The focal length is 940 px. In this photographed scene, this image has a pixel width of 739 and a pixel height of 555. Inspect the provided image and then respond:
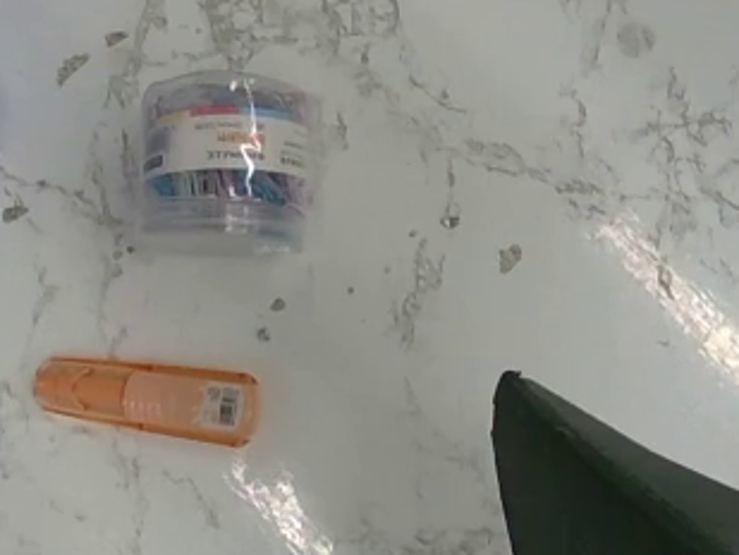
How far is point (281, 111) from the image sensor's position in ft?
1.007

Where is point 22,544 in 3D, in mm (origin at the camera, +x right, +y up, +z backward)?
(-131, -101, -341)

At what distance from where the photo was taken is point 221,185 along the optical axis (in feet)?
0.976

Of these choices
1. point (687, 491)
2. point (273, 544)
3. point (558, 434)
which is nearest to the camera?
point (687, 491)

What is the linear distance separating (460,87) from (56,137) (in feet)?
0.514

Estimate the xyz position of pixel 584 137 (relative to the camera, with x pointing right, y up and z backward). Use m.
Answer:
(0.077, 0.051, -0.356)

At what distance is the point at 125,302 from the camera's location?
0.350 metres

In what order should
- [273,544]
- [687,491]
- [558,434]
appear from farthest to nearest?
[273,544] > [558,434] > [687,491]

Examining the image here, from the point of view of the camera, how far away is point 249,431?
0.335m

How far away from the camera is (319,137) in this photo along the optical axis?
35.6 centimetres

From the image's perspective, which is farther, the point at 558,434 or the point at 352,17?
the point at 352,17

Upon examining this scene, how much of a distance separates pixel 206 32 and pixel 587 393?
196mm

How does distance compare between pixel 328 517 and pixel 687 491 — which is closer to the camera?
pixel 687 491

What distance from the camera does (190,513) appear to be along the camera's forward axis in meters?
0.342

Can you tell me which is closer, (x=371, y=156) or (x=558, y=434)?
(x=558, y=434)

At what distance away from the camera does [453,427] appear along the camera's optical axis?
13.60 inches

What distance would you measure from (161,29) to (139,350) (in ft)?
0.412

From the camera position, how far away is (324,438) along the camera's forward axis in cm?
34.5

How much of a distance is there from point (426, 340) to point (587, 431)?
227 millimetres

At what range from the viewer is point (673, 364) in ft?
1.141

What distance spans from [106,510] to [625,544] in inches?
10.98

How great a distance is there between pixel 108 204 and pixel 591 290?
0.183m

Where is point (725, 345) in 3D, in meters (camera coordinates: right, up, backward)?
(0.124, -0.024, -0.348)
